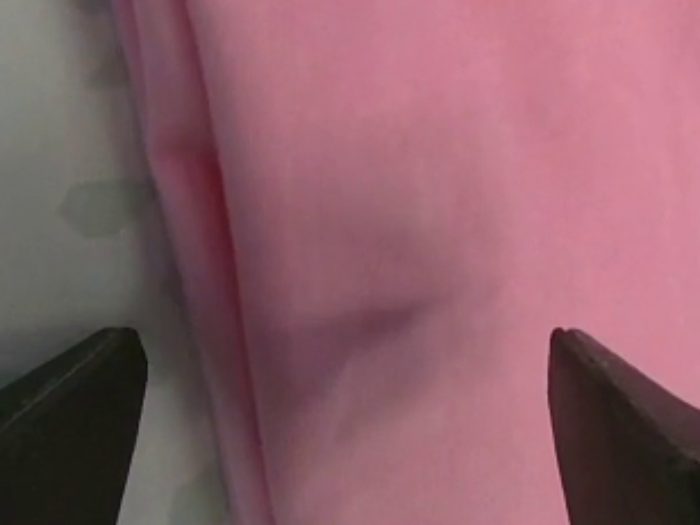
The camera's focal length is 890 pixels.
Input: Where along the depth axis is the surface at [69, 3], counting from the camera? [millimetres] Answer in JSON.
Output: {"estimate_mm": 132}
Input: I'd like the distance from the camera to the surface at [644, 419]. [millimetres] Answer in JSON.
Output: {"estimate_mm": 101}
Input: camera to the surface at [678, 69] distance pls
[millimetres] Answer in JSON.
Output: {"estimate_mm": 189}
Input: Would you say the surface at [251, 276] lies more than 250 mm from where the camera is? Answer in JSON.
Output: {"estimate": false}
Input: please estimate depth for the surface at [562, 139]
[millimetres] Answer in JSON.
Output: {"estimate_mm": 171}
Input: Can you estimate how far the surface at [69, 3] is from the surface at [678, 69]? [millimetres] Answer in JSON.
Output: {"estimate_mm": 128}
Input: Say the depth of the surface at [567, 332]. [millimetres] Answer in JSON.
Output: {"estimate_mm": 139}
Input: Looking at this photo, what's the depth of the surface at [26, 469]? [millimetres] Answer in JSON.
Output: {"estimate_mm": 104}
